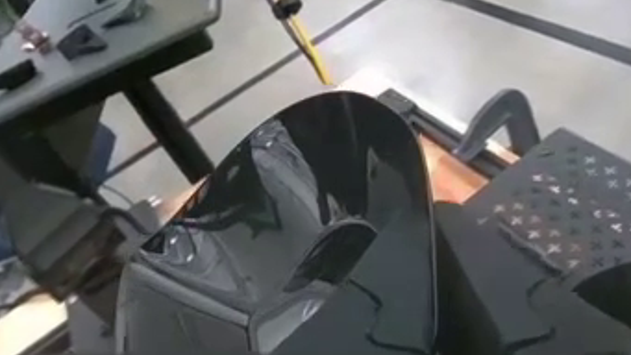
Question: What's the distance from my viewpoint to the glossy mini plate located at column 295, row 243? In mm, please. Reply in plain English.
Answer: The picture puts the glossy mini plate located at column 295, row 243 at a depth of 150 mm.

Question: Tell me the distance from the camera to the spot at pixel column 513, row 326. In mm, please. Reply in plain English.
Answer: From where the picture was taken, the spot at pixel column 513, row 326 is about 64 mm away.

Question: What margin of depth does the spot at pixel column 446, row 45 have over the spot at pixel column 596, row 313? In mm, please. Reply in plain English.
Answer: Along the optical axis, the spot at pixel column 446, row 45 is offset behind the spot at pixel column 596, row 313 by 2282 mm.

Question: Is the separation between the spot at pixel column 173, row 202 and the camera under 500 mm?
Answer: no

